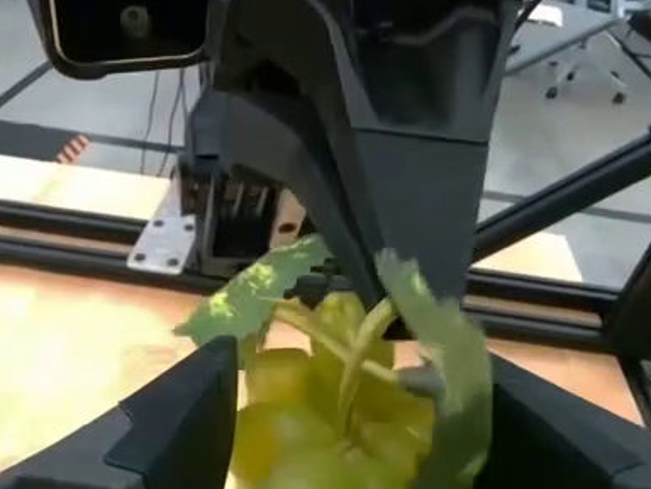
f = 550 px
Query: Distance of the spot at pixel (248, 90) from the lens?
Result: I'd estimate 13.7 centimeters.
Query: Tell me the distance from the viewpoint to the leaf at (453, 421).
Result: Approximately 7.9 centimeters.
Query: Quick check: how far is the spot at pixel (144, 97) from the spot at pixel (484, 167)?
Result: I'd say 289.7 centimeters.
Query: Let me know the depth of the spot at pixel (594, 291).
Result: The depth is 53.1 centimeters.
